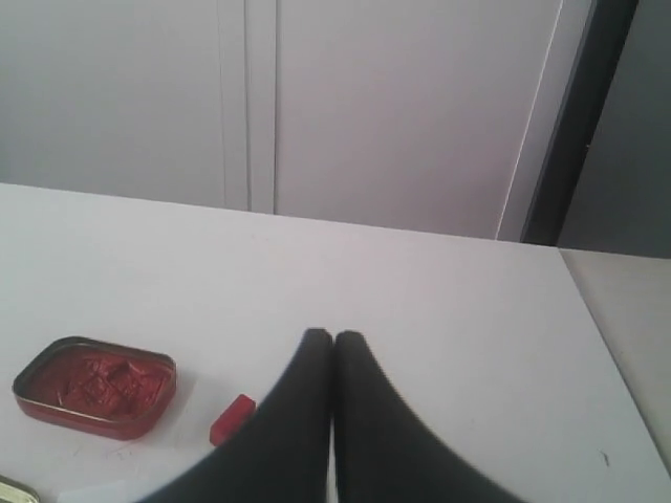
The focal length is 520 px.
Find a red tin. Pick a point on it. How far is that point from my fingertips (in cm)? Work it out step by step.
Where the fingertips would meet: at (331, 364), depth ≈ 12.0 cm
Red tin: at (87, 385), depth ≈ 47.9 cm
Ahead = object depth - fingertip depth = 47.9 - 12.0 = 35.9 cm
Right of the fingertips ≈ -22.6 cm
Down from the fingertips ≈ 11.3 cm
Straight-line distance = √(ahead² + right² + down²) = √(35.9² + (-22.6)² + 11.3²) = 43.9 cm
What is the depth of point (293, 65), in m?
0.892
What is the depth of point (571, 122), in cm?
87.2
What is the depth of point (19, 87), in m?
0.974
